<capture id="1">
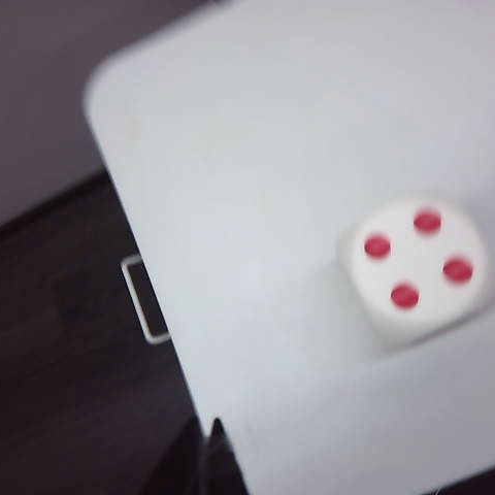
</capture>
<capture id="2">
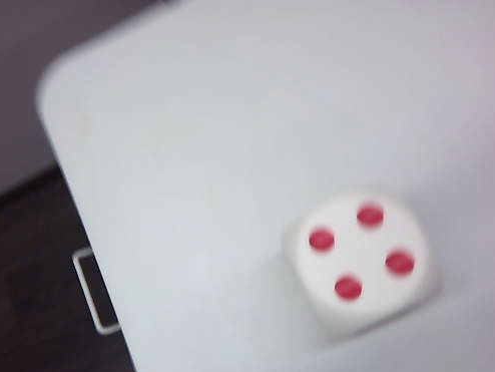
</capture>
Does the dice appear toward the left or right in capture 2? right
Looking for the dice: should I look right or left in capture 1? right
